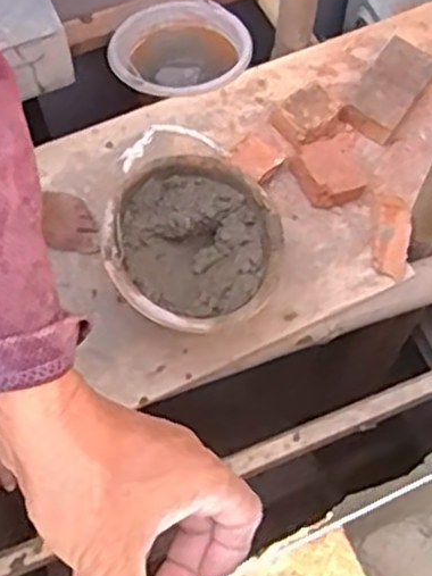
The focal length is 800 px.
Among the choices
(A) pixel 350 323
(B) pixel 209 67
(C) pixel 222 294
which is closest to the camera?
(C) pixel 222 294

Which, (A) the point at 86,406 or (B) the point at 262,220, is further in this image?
(B) the point at 262,220

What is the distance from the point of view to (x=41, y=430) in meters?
0.338

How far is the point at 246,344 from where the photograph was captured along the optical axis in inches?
46.78

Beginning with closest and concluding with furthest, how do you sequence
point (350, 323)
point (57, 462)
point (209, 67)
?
1. point (57, 462)
2. point (350, 323)
3. point (209, 67)

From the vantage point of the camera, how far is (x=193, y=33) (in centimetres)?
153.7

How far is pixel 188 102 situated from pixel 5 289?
109.1 centimetres

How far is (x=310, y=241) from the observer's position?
129.1 centimetres

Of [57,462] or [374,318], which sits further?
[374,318]

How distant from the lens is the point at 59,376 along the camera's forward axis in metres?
0.339

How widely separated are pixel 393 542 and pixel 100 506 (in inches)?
6.40

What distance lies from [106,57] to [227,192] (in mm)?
461

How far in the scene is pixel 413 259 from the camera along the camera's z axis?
49.81 inches

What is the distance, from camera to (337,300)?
124.0 centimetres

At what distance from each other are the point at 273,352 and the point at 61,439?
2.919 feet

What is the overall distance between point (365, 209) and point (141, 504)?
1010 millimetres

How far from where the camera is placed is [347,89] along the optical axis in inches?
53.74

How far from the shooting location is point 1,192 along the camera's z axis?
31.9 cm

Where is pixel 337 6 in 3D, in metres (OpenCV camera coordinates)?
(0.268, -0.624, 1.708)

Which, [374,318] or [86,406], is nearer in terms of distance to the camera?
[86,406]

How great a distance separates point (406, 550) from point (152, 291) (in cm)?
67.3

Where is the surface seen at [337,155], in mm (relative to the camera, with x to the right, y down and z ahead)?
(201, -221, 1305)

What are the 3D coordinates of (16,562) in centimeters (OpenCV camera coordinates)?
(-26.5, 36.3, 110.2)
